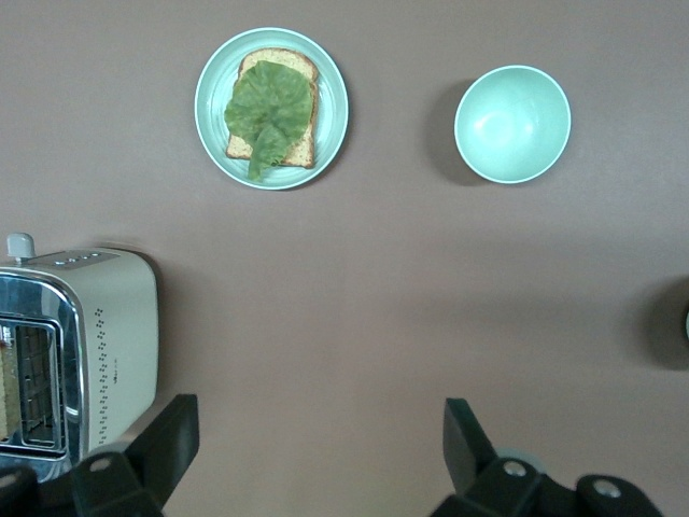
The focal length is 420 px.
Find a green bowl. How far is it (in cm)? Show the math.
Location: (512, 119)
Endpoints: (454, 123), (570, 123)
Size in pixels = 570 − 454 = 116 px
Actual size ≈ 13.3 cm
Depth = focal length × actual size ÷ size in pixels = 420 × 13.3 ÷ 116 = 48.2 cm
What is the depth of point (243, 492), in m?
0.656
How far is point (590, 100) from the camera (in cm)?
53.0
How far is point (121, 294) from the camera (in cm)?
50.9
